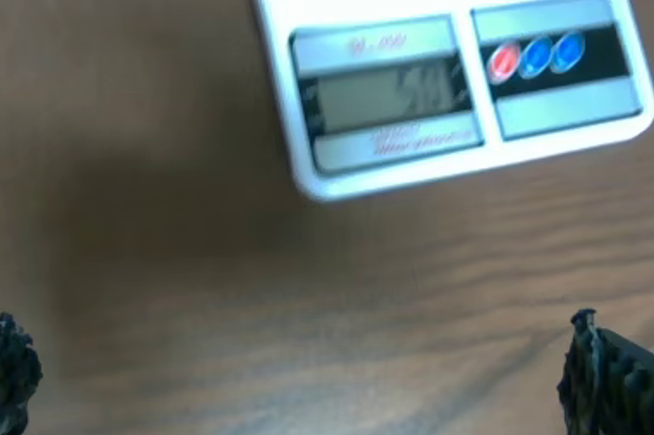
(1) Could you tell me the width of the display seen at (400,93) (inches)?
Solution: 0.8 inches.
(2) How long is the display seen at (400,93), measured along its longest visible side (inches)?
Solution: 2.0 inches.
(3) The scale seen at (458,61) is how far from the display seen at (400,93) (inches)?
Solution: 1.1 inches.
